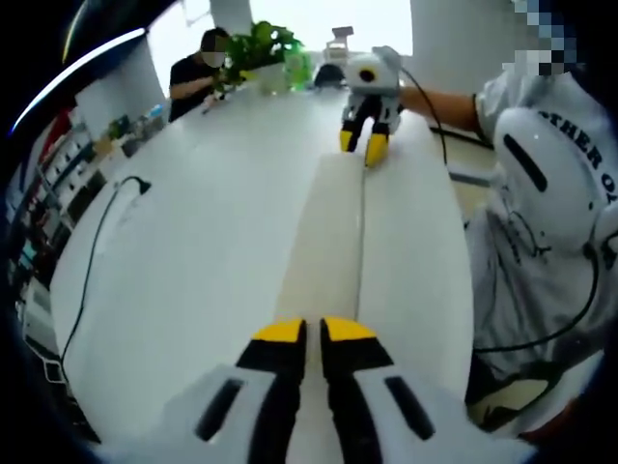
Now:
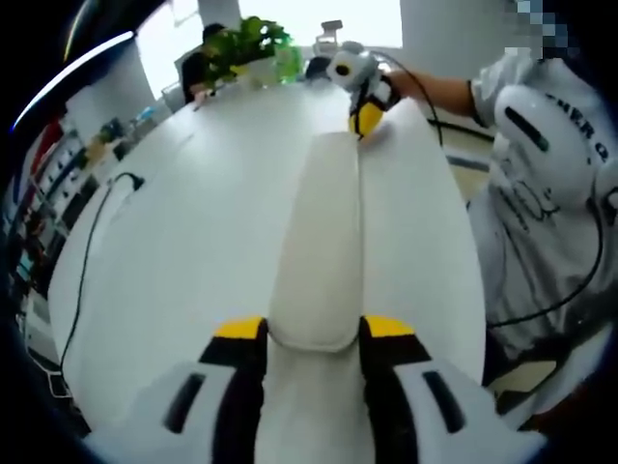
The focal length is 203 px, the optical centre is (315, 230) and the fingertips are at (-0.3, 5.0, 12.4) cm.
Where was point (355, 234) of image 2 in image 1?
[355, 252]
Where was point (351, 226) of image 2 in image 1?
[352, 245]
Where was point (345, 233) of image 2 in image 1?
[346, 252]
